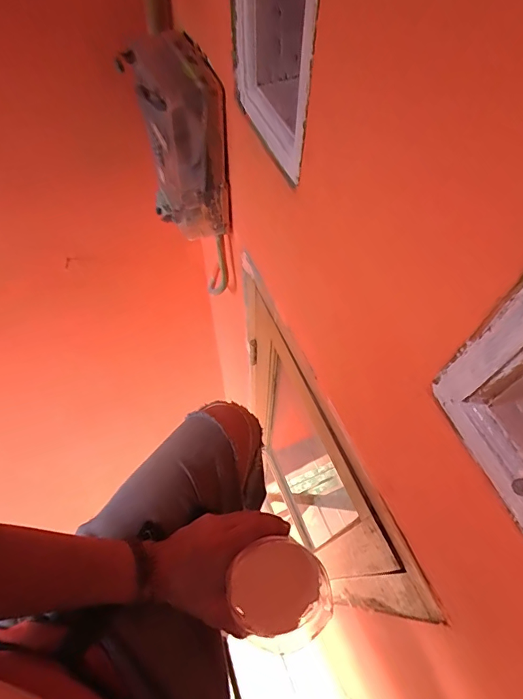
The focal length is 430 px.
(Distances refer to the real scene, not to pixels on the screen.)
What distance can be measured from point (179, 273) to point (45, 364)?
0.405 meters

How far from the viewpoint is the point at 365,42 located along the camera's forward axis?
11.34 inches

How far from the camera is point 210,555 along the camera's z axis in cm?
39.8

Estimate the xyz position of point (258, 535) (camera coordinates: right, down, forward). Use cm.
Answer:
(-0.3, 17.6, 40.3)

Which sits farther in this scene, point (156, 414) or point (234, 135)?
point (156, 414)

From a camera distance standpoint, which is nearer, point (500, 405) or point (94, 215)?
point (500, 405)

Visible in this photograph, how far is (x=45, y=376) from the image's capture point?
3.597 ft

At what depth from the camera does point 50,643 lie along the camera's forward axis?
0.373 meters

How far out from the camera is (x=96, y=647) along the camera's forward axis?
1.218ft

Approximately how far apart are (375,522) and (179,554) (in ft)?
0.691

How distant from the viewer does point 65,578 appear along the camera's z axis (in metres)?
0.371

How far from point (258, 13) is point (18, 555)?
1.673ft

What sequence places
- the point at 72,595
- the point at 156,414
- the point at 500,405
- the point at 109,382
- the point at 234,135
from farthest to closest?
1. the point at 156,414
2. the point at 109,382
3. the point at 234,135
4. the point at 72,595
5. the point at 500,405

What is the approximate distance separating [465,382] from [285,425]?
7.573ft

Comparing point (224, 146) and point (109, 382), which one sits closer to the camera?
point (224, 146)

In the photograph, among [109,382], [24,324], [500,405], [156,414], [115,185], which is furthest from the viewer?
[156,414]

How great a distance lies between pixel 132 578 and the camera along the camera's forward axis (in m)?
0.394

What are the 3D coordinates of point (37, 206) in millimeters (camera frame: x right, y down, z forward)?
(-347, -221, 664)

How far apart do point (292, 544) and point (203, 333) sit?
94.1 cm

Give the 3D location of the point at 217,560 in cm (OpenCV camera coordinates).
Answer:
(-4.1, 19.6, 39.7)

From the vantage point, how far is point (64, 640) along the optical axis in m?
0.377

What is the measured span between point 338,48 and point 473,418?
0.826 ft

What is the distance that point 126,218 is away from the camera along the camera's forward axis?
2.598ft
